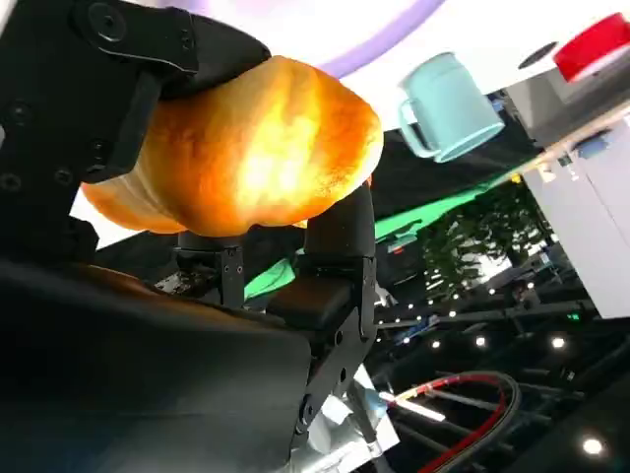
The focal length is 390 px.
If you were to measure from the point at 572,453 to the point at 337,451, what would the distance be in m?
2.765

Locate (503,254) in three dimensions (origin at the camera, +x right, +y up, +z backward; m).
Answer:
(1.979, -0.153, -4.044)

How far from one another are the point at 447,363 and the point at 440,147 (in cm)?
535.9

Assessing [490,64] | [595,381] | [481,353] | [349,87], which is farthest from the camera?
[481,353]

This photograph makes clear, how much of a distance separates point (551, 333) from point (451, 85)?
5.067 m

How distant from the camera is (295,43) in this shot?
258 millimetres

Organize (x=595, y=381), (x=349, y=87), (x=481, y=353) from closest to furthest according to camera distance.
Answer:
(x=349, y=87), (x=595, y=381), (x=481, y=353)

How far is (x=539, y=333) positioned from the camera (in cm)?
459.8

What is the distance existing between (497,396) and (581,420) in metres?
1.186

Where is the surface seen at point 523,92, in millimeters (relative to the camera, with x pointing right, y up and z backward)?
(1059, 756, -1950)

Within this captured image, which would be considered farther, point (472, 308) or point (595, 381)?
point (472, 308)

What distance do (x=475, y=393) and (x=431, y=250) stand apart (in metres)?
2.007

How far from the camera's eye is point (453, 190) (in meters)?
0.921

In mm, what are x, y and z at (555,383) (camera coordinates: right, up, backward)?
(2592, -1552, -4120)

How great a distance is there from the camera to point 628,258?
2042mm

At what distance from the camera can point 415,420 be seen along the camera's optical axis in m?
5.129

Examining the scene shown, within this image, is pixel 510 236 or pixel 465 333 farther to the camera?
pixel 465 333

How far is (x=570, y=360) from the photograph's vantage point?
164.79 inches

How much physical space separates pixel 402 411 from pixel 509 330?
5.948 feet

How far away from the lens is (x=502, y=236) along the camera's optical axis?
398.8 centimetres

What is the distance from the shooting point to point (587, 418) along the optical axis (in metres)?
3.329

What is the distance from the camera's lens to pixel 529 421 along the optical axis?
12.793ft

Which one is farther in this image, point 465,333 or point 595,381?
point 465,333
